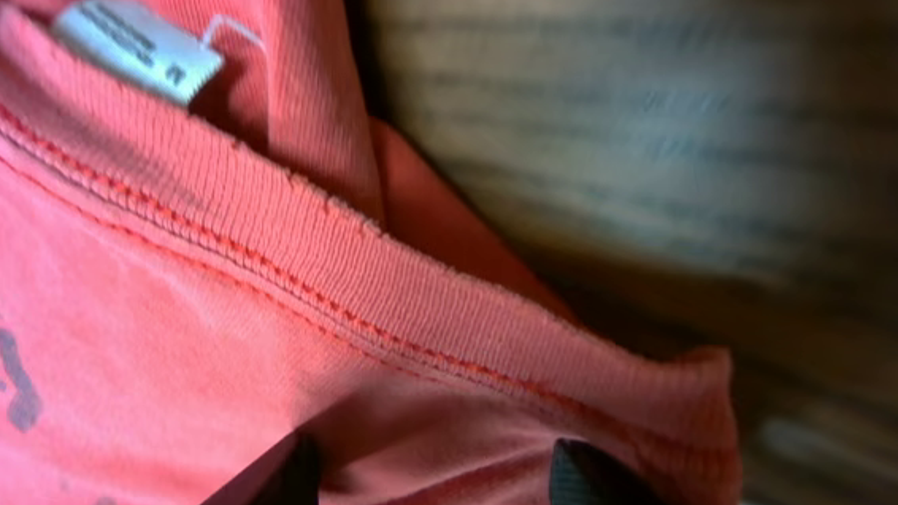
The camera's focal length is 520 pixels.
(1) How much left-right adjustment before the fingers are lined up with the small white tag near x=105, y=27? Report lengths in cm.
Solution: Left 5.5 cm
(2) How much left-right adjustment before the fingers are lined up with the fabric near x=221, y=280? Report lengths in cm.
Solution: Left 3.6 cm
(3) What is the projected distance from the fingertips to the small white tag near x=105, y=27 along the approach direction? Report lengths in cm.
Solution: 2.3 cm
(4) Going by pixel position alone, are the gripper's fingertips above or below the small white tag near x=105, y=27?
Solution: Below
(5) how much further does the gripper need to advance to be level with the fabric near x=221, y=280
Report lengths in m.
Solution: 0.008 m
